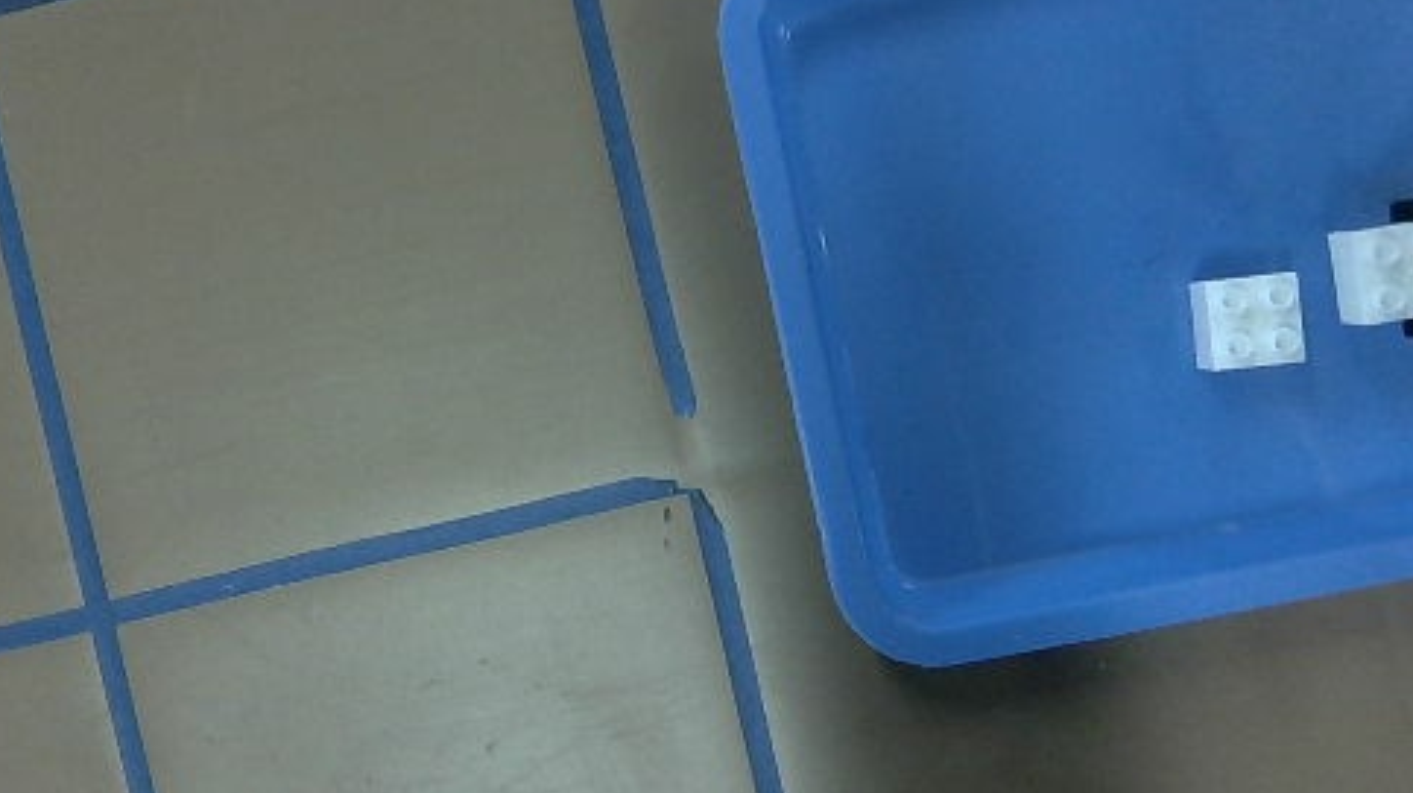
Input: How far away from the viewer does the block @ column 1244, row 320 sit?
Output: 47.9 cm, roughly.
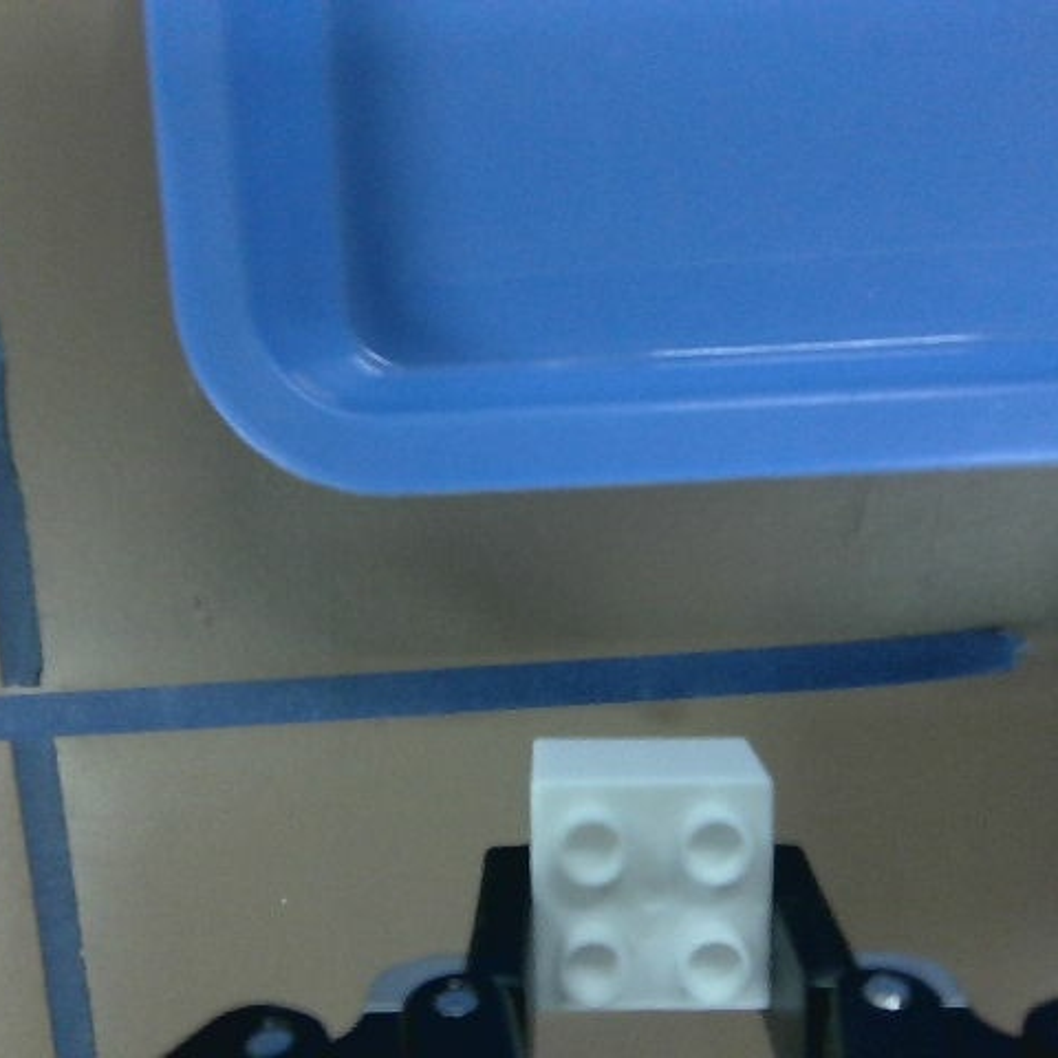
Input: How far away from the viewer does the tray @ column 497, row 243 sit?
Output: 21.2 cm, roughly.
